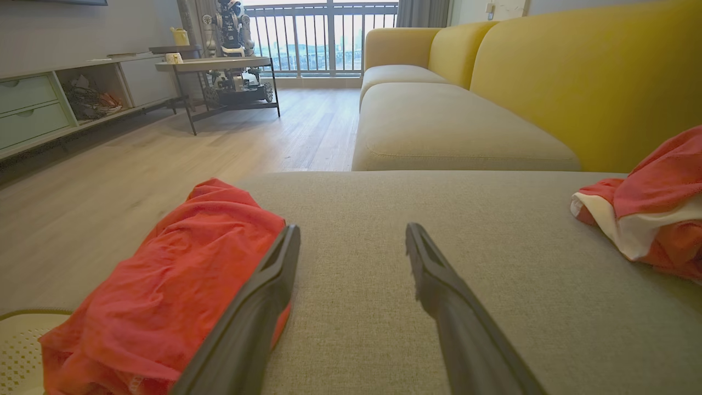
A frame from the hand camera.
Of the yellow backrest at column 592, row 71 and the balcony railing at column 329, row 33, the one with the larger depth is the balcony railing.
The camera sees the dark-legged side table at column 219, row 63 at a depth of 1635 mm.
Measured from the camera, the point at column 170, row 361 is 162 mm away.
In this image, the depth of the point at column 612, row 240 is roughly 275 mm.
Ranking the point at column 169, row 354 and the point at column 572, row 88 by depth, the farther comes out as the point at column 572, row 88.
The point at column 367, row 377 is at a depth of 184 mm.
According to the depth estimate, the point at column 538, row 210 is 339 mm from the camera.
